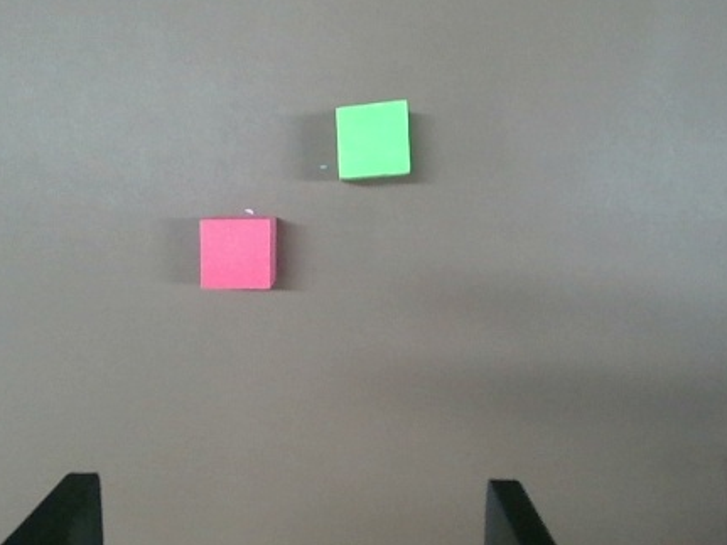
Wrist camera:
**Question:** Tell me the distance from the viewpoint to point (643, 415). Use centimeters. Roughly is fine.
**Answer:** 64 cm

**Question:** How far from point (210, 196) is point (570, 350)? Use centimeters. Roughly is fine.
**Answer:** 37 cm

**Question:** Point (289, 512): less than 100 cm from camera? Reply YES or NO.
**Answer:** YES

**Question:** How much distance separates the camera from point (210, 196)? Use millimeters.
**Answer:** 604 mm

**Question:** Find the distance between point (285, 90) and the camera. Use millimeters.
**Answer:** 596 mm

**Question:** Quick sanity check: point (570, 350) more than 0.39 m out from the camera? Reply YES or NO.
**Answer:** YES

